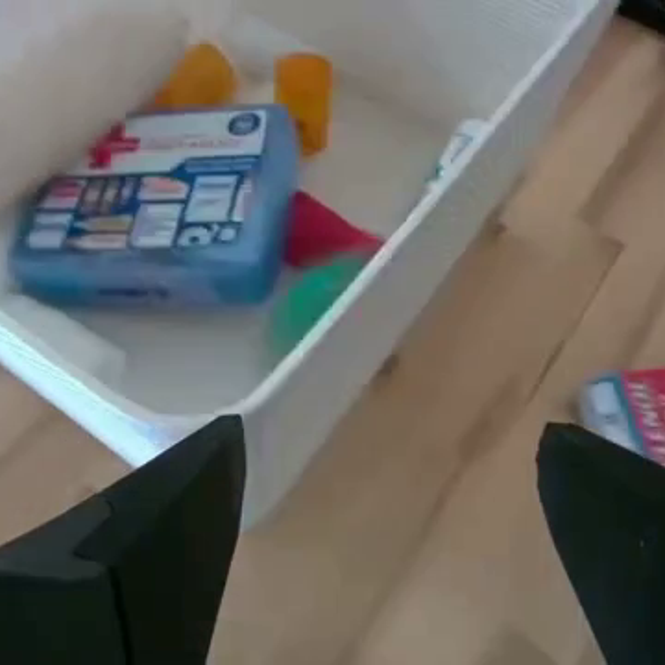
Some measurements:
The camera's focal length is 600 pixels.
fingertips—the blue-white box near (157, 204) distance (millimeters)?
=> Roughly 283 mm.
